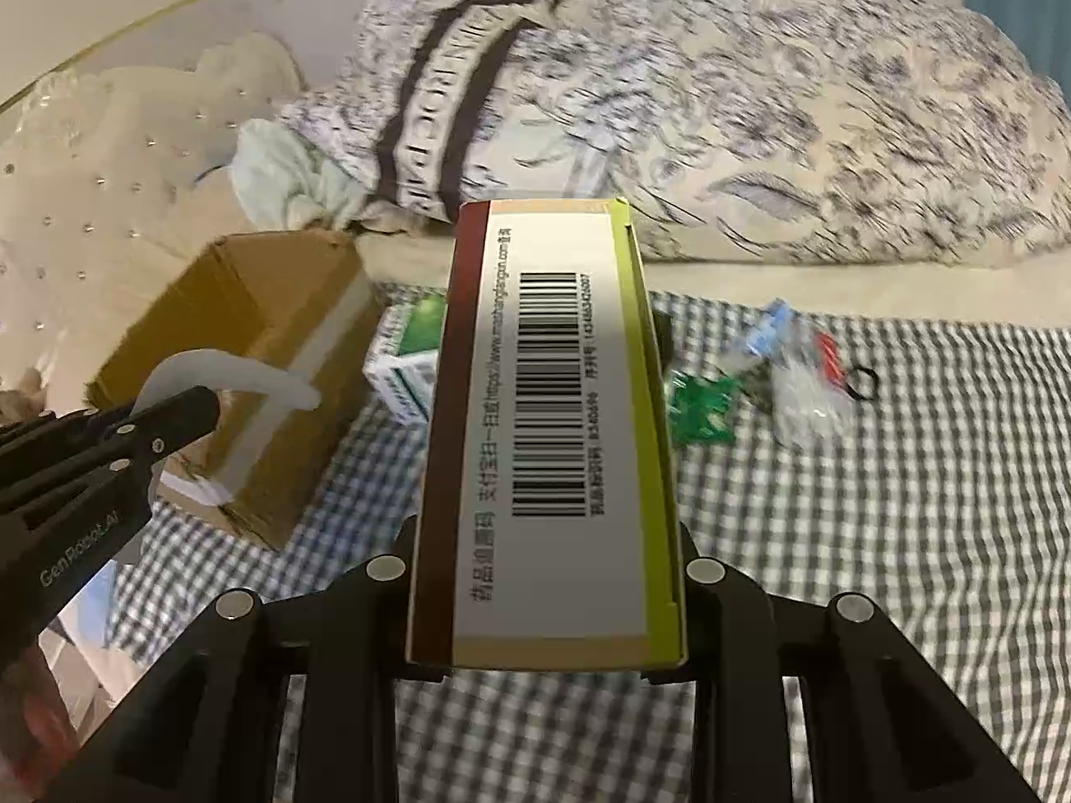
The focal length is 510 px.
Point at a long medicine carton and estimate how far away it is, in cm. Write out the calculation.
Location: (550, 441)
Opposite edges: (431, 435), (668, 435)
Size in pixels = 668 - 431 = 237 px
True size ≈ 4.2 cm
Distance from the camera = focal length · true size / size in pixels = 510 · 4.2 / 237 = 9.0 cm
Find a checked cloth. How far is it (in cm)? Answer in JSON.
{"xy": [916, 531], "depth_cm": 28.7}
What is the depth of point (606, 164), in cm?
51.4
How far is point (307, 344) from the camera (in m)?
0.404
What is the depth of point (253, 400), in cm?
34.2
